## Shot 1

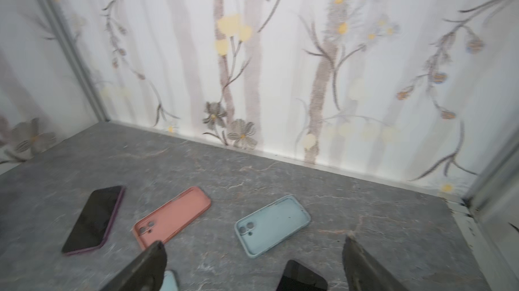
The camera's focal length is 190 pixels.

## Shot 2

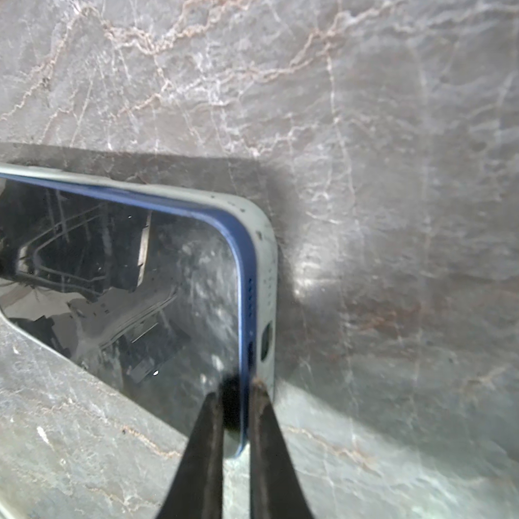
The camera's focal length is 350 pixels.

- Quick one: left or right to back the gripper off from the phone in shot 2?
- Right.
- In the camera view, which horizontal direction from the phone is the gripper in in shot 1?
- Right.
